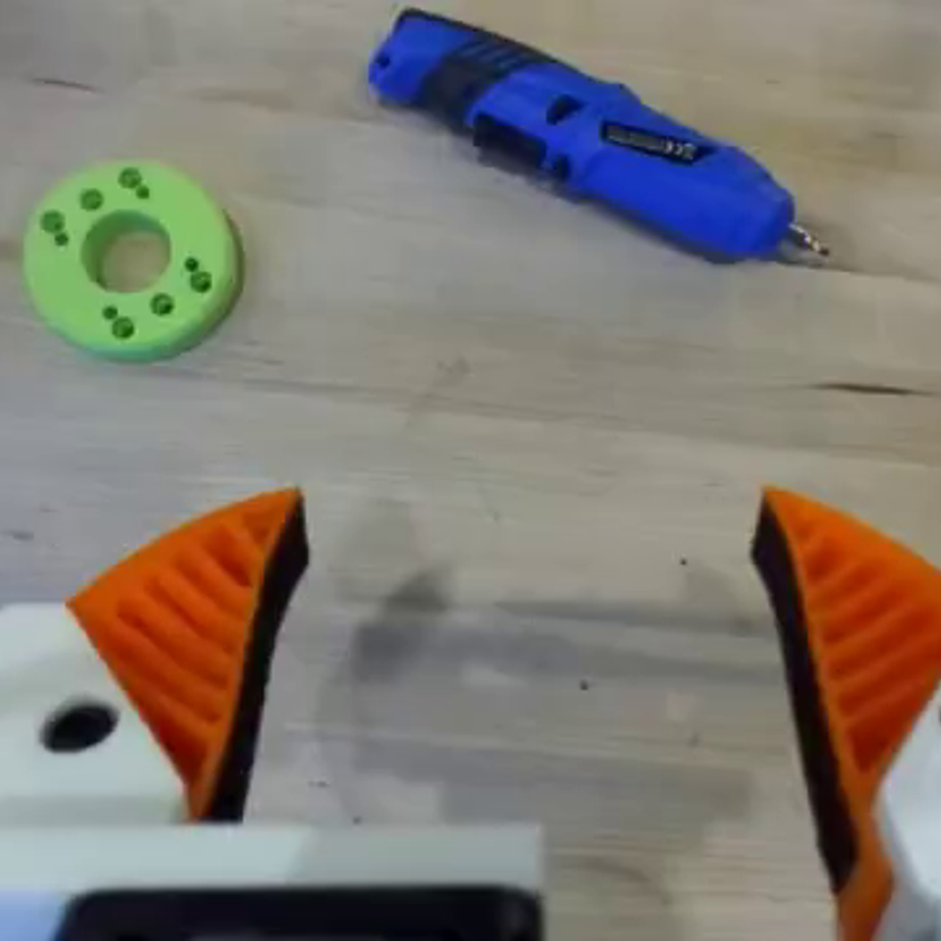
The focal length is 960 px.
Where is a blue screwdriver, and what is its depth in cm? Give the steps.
Location: (578, 137)
Opposite edges: (379, 43), (823, 247)
Apparent size = √((823 − 379)² + (247 − 43)²) = 489 px
Actual size ≈ 23.7 cm
Depth = focal length × actual size ÷ apparent size = 960 × 23.7 ÷ 489 = 46.5 cm
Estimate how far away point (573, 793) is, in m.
0.42
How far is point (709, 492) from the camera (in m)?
0.45
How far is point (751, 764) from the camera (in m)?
0.43
